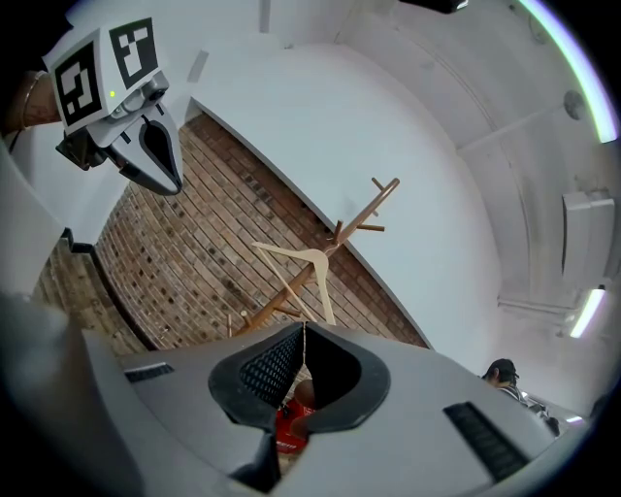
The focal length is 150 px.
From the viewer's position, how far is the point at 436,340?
792 mm

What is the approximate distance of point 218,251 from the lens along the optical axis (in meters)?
0.692

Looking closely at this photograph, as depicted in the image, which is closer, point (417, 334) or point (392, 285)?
point (392, 285)

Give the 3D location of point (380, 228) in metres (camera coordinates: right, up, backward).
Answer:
(0.234, 0.066, -0.459)

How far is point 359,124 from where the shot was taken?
71.2 centimetres

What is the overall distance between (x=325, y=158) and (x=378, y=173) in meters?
0.307

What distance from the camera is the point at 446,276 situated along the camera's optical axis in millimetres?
805

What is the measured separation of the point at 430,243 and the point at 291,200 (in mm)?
885

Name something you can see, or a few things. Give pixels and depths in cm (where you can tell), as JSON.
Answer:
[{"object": "hanger", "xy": [319, 260]}, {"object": "rack", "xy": [354, 224], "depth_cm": 49.0}]

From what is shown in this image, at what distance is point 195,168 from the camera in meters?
0.668

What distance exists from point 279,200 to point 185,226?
54.5 cm

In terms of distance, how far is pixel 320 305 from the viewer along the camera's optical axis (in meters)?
0.783

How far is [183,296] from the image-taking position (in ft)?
2.097

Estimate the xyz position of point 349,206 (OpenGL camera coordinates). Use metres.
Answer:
(0.188, 0.203, -0.680)

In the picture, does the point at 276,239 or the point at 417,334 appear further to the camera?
the point at 417,334

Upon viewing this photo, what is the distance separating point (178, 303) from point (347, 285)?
0.981m

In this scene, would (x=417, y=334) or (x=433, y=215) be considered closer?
(x=433, y=215)

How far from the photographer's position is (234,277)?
0.703 meters
